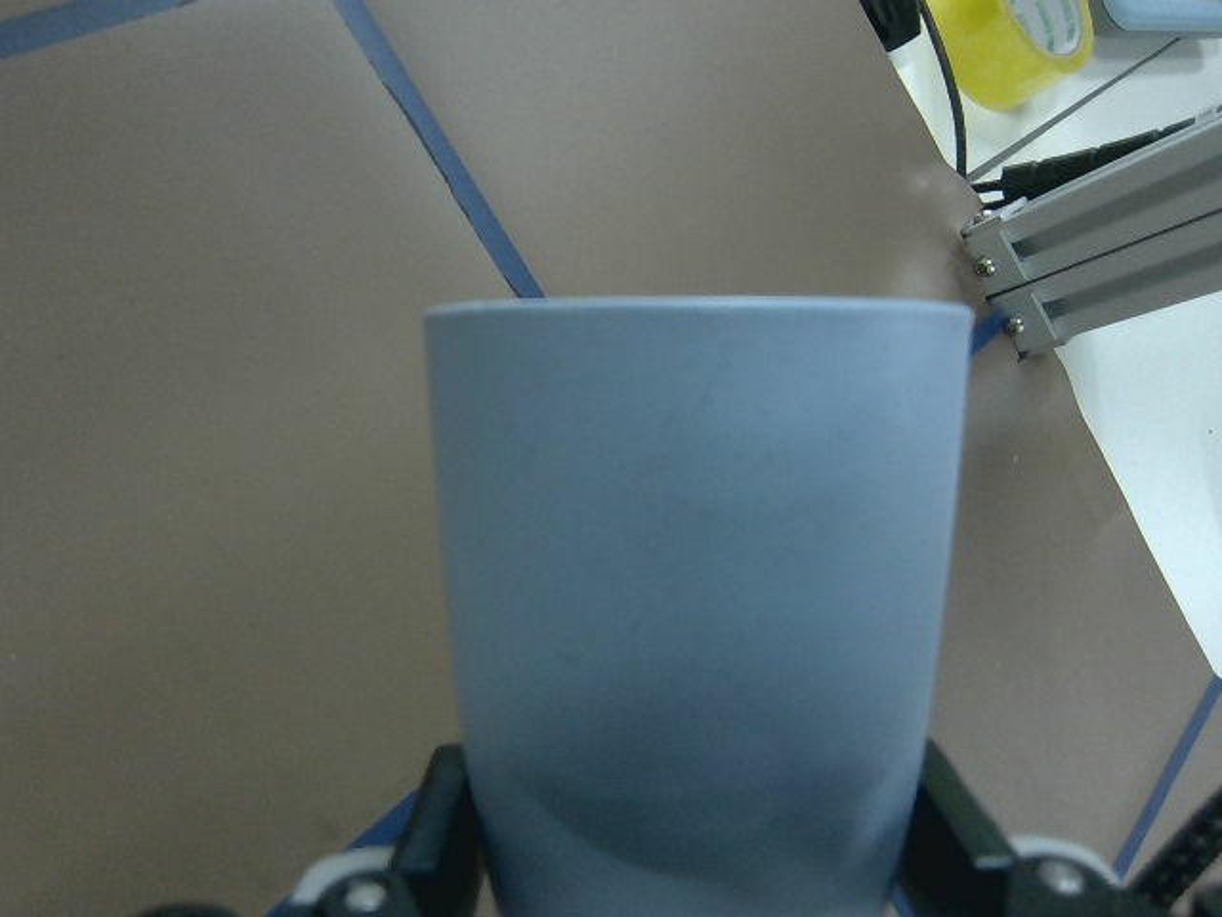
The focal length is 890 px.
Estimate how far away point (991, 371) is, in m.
0.422
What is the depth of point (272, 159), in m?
0.269
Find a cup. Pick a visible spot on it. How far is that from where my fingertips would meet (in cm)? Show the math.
Where the fingertips would meet: pixel (680, 780), depth ≈ 16.0 cm
Cup: pixel (697, 491), depth ≈ 9.9 cm
Ahead = object depth - fingertip depth = 9.9 - 16.0 = -6.1 cm
Right of the fingertips ≈ -0.3 cm
Down from the fingertips ≈ -5.4 cm
Straight-line distance = √(ahead² + right² + down²) = √((-6.1)² + (-0.3)² + (-5.4)²) = 8.2 cm
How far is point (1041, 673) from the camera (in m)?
0.405
